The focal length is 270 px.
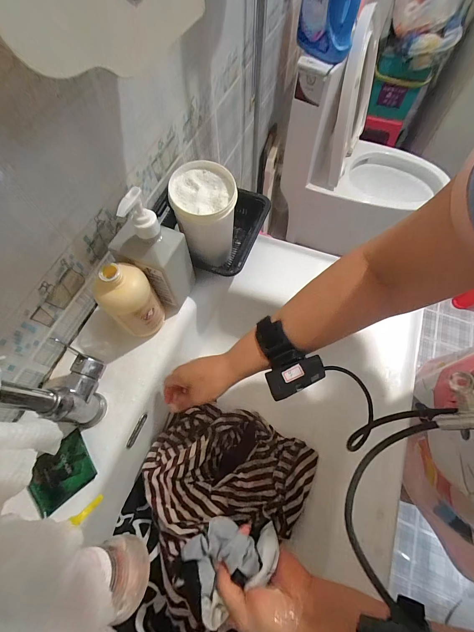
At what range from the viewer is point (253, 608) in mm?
254

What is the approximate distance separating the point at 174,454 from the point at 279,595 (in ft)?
0.787

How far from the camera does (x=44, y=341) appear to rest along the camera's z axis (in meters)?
0.364

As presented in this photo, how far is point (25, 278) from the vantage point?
12.15 inches

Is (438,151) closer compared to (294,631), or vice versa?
(294,631)

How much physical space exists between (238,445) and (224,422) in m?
0.046

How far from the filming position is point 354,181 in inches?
45.92

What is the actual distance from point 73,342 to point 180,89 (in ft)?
1.438

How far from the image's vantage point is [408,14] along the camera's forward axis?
1.014 m

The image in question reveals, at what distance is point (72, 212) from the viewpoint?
0.340 metres

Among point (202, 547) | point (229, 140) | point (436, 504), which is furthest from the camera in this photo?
point (229, 140)

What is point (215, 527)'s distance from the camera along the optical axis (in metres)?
0.296

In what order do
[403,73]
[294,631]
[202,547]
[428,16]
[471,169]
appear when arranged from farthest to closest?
[403,73] → [428,16] → [202,547] → [294,631] → [471,169]

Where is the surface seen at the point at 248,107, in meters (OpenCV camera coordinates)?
(0.032, -0.557, 0.728)

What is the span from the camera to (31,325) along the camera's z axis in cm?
33.8

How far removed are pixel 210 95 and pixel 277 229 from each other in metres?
0.999

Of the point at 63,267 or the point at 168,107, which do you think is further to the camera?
the point at 168,107

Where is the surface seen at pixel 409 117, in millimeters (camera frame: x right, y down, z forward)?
(852, -977, 1341)

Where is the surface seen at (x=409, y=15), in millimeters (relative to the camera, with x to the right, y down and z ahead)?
(644, -1120, 1015)

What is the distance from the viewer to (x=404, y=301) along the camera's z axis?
0.967 ft

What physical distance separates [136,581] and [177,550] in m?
0.300

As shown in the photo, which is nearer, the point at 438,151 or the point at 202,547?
the point at 202,547

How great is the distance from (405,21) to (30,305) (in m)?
1.574
